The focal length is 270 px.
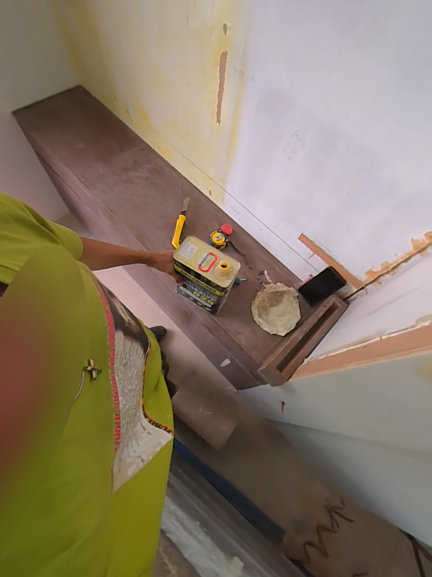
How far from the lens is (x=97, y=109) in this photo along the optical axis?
1289 mm

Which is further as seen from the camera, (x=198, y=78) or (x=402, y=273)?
(x=198, y=78)

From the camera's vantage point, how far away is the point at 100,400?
25.3 centimetres

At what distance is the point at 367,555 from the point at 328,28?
1.992 m

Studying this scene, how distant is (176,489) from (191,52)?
1.174 m

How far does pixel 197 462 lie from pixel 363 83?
1.539 m

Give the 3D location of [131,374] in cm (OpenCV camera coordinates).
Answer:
(-12.0, 12.4, 38.1)

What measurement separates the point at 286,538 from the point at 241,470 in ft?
1.081

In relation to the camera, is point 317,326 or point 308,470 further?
point 308,470

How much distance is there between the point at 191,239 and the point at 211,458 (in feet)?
3.886

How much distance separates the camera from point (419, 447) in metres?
0.496

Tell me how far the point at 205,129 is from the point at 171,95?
0.178m

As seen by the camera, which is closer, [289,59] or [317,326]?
[289,59]

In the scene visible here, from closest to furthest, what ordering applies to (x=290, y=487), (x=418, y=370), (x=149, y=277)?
1. (x=418, y=370)
2. (x=149, y=277)
3. (x=290, y=487)

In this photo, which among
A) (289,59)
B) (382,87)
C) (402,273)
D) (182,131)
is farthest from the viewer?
(182,131)

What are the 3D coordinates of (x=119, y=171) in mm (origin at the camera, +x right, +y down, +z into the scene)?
(-415, -502, 1142)

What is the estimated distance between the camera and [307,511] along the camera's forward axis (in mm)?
1298

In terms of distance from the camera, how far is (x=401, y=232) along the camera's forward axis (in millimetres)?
627

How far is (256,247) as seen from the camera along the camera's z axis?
1.050 metres

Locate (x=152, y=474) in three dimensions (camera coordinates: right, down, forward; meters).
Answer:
(-0.078, 0.230, 0.329)

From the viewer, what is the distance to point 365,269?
2.499ft

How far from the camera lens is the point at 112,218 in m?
1.068

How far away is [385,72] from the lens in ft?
1.523
